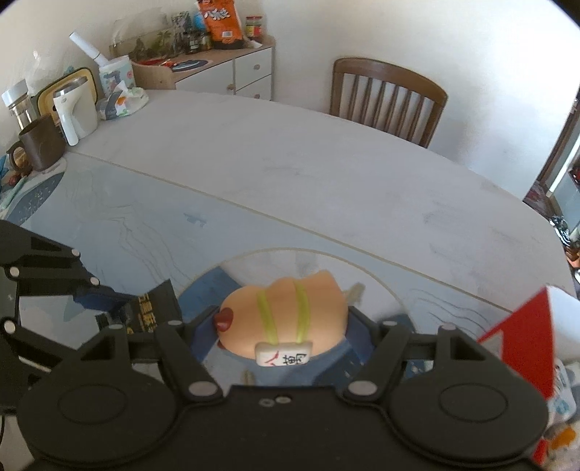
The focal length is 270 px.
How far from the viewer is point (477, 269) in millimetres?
275

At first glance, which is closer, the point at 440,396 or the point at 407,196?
the point at 440,396

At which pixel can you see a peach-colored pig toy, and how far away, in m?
(286, 319), 0.116 m

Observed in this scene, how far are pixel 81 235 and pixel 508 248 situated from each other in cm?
59.6

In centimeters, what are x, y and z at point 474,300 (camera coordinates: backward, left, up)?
(-24.8, -20.9, -7.0)

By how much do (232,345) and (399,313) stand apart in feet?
0.59

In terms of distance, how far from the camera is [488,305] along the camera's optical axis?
244 millimetres

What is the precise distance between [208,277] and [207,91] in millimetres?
726

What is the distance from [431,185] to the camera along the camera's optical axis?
0.37m

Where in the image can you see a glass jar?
[19,105]

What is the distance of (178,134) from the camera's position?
0.43 m

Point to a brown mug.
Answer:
(39, 143)

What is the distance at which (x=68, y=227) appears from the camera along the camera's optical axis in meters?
0.28

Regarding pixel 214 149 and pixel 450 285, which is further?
pixel 214 149

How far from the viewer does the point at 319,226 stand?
303mm

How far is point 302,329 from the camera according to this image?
0.12 m

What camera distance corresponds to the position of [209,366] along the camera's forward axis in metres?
0.20

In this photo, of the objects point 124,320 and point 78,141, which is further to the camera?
point 78,141

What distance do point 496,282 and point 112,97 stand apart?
31.80 inches

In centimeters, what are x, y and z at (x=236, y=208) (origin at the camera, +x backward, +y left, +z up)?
(-31.6, 6.4, 3.2)

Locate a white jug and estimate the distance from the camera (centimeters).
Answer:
(74, 112), 38.6 centimeters
